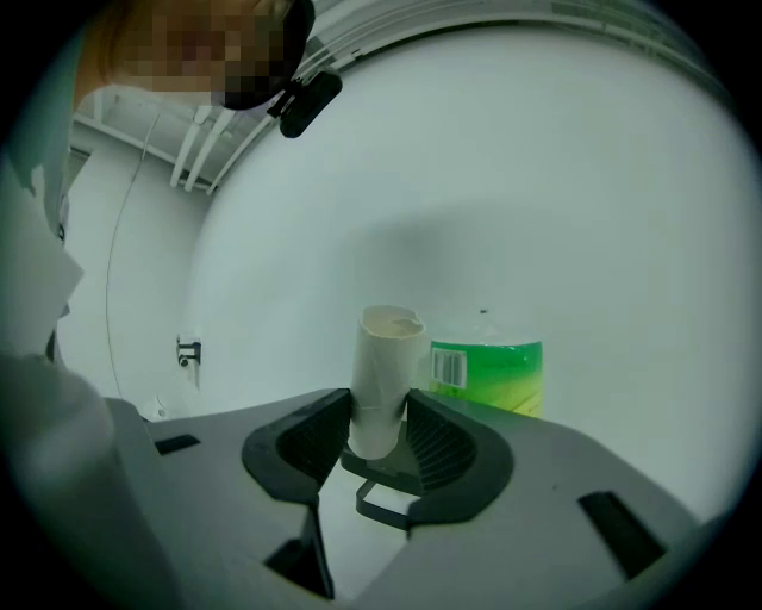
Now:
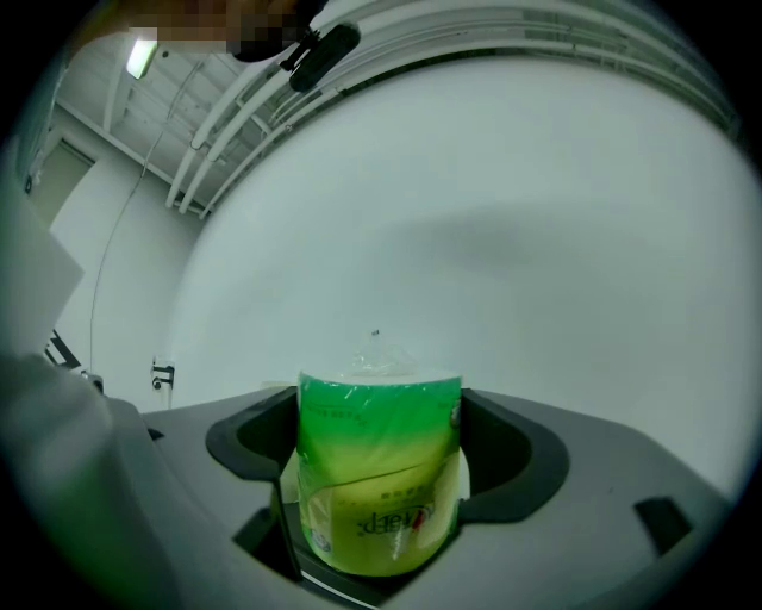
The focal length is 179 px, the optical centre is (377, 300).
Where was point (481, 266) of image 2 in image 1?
[540, 244]
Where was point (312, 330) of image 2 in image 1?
[388, 295]
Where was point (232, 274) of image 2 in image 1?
[266, 246]
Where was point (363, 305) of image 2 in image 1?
[442, 272]
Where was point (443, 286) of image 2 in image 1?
[512, 258]
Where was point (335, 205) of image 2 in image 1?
[389, 176]
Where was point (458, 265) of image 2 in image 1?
[523, 241]
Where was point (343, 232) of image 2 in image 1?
[407, 204]
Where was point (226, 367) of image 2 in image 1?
[277, 339]
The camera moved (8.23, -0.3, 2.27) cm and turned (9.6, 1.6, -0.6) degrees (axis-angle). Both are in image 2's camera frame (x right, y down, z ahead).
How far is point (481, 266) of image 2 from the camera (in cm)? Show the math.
Same point in image 1: (540, 244)
Lens distortion: too large to triangulate
Estimated depth ≈ 13.9 cm
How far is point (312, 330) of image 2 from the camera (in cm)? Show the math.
Same point in image 1: (388, 295)
Lens distortion: small
Without the rotation = (388, 295) rotated by (-9.6, -1.6, 0.6) degrees = (383, 325)
Parallax in x = 383 - 312 = 71 px
Pixels from centre = 383 - 377 = 6 px
Depth = (focal length * move right - pixels from centre * move ahead) / parallax = (179 * 8.23 - 6 * 2.27) / 71 = (1473.17 - 13.62) / 71 = 1459.55 / 71 = 20.6 cm
